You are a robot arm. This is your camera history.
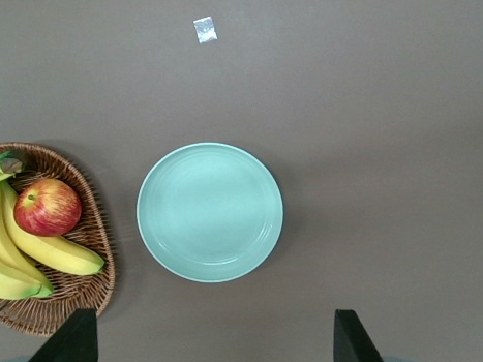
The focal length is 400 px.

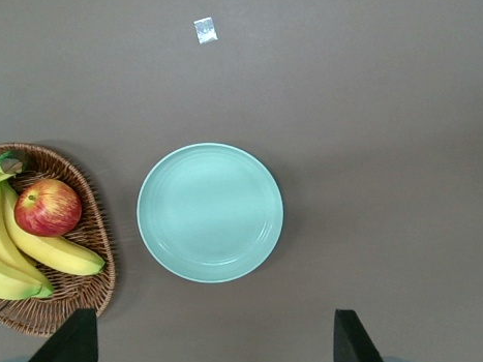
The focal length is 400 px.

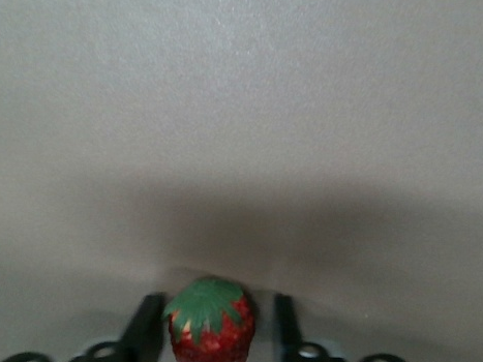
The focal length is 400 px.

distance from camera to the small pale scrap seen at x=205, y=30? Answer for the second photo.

Roughly 0.514 m.

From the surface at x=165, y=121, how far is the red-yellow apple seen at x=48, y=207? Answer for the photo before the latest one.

I'd say 0.183 m.

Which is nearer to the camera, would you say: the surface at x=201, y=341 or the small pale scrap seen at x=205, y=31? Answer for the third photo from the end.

Closer: the small pale scrap seen at x=205, y=31

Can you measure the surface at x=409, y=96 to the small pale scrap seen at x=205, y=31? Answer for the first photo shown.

Just about 0.287 m.

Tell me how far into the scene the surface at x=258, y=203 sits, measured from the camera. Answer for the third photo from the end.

It's roughly 0.557 m from the lens.

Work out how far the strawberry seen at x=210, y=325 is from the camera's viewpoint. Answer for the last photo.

Roughly 0.138 m.

